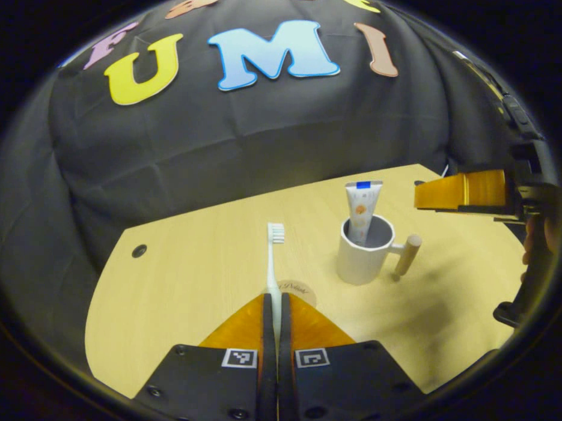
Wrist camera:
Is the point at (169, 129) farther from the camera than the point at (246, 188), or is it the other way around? the point at (246, 188)
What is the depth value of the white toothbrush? 5.6in
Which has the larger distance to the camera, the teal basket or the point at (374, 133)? I don't see the teal basket anywhere in the frame.
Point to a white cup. (365, 254)
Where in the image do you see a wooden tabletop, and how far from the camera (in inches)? (190, 266), 13.2in
